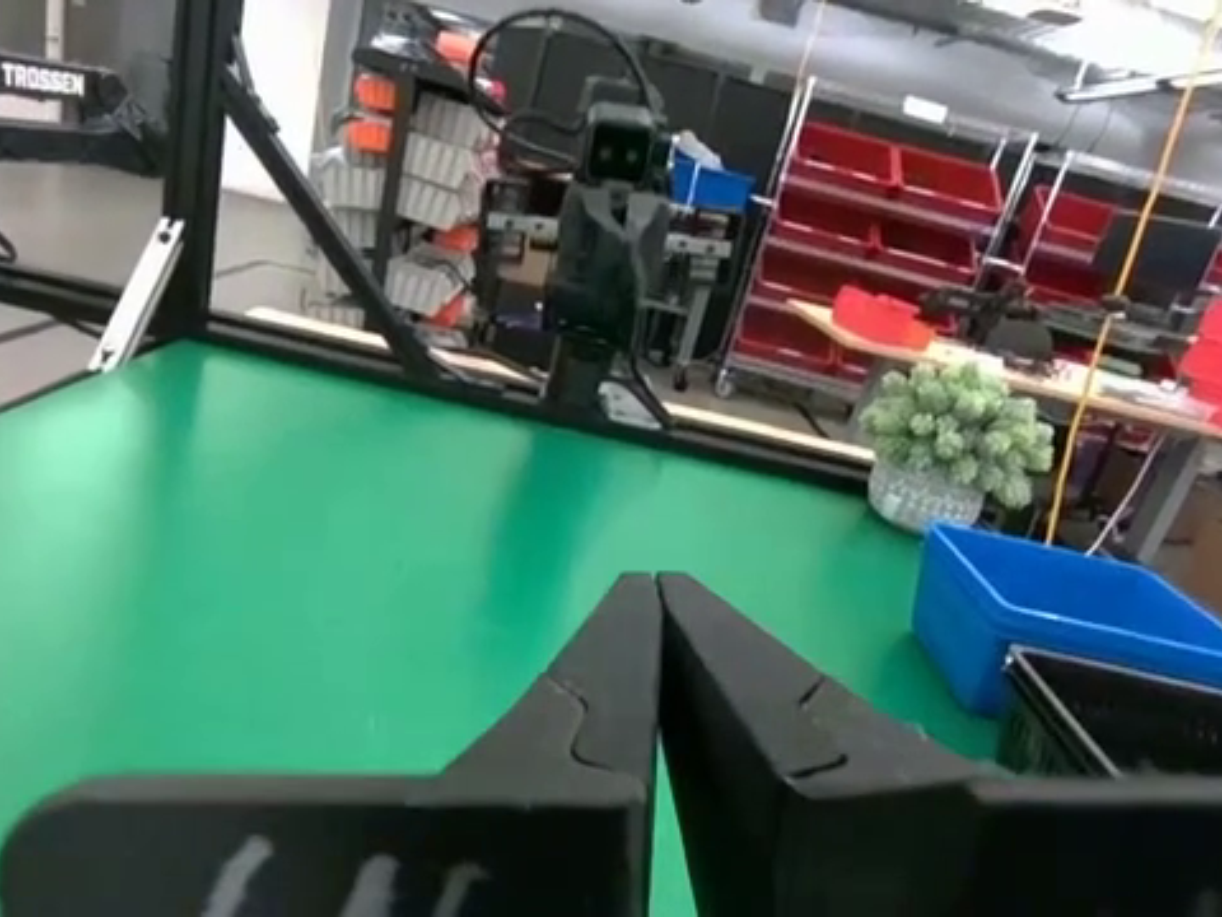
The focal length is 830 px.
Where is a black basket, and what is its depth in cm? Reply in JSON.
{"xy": [1146, 739], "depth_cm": 39.2}
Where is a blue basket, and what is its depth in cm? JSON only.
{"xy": [1039, 584], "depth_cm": 51.8}
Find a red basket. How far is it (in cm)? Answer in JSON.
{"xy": [950, 187], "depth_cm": 396.3}
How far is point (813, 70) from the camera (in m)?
4.113
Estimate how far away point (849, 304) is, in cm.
257.2
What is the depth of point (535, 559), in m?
0.497
